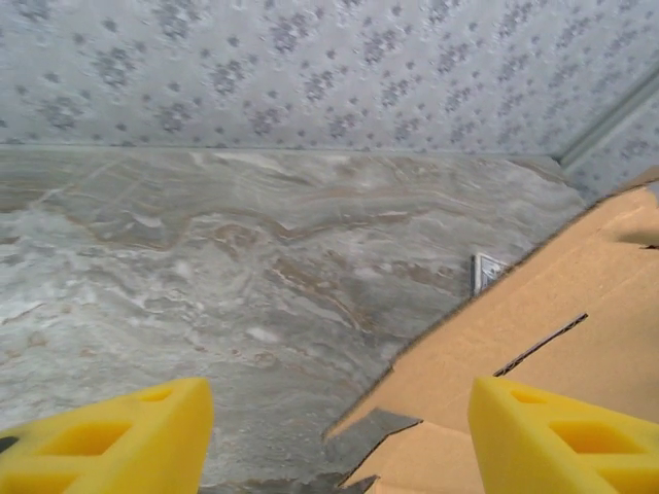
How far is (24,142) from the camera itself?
45.8cm

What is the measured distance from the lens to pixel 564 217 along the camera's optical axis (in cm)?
72.8

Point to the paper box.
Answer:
(546, 340)

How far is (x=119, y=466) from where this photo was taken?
5.7 cm

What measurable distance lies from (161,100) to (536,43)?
51.0cm

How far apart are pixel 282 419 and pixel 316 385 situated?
4.9cm

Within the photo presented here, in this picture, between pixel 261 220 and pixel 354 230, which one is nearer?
pixel 261 220

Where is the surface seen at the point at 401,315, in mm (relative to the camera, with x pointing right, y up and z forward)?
(82, -83, 497)

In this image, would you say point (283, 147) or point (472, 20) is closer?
point (472, 20)

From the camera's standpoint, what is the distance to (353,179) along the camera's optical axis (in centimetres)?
59.2

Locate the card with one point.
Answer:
[484,273]

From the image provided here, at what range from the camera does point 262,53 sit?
451mm

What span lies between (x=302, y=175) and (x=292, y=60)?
14.9 centimetres

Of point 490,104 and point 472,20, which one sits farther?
point 490,104

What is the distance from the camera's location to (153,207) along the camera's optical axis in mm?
458

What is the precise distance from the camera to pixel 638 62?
2.193 ft

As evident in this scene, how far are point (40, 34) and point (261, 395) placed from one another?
395 mm

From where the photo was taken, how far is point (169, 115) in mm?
487

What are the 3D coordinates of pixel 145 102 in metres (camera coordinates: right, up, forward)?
(-0.217, 0.167, 0.461)
